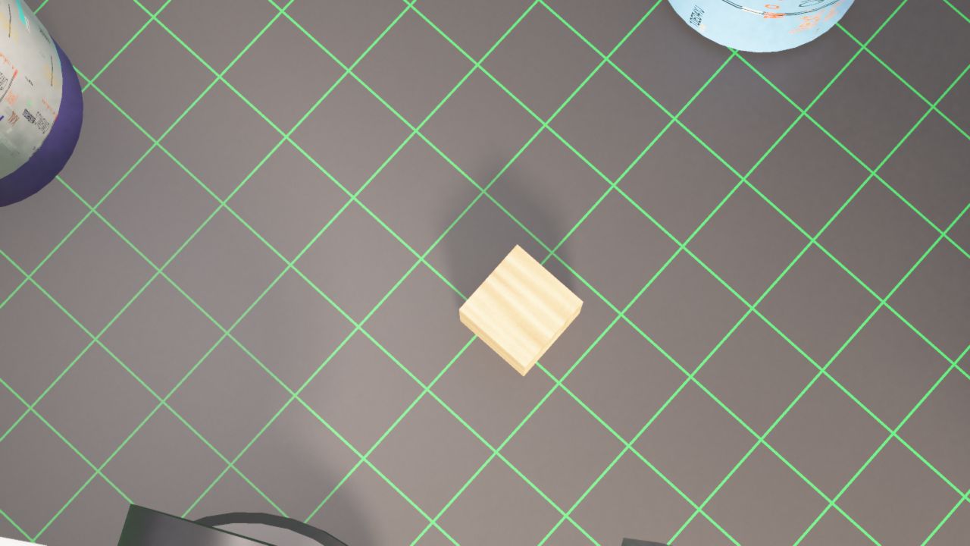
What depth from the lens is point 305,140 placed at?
0.794 m

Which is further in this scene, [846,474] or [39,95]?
[846,474]

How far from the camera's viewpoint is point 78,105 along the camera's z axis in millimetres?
786

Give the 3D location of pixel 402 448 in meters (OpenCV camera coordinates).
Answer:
(-0.031, 0.065, 0.776)

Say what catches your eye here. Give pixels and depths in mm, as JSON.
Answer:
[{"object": "cube", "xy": [520, 310], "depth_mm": 752}]

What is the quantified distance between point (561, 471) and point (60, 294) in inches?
7.88

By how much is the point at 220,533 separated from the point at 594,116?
0.811 feet

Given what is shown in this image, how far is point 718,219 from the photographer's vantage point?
789 mm

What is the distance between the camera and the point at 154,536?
64.1 cm

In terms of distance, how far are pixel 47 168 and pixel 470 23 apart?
0.170 meters

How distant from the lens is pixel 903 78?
79.7 cm

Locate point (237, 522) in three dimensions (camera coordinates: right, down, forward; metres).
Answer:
(-0.088, 0.088, 0.738)

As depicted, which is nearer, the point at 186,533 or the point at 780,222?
the point at 186,533

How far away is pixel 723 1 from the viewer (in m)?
0.743

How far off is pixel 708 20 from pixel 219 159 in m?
0.192

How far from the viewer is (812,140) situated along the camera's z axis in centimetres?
79.4

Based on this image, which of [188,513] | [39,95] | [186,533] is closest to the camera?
[186,533]

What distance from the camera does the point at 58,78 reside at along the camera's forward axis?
0.750 meters
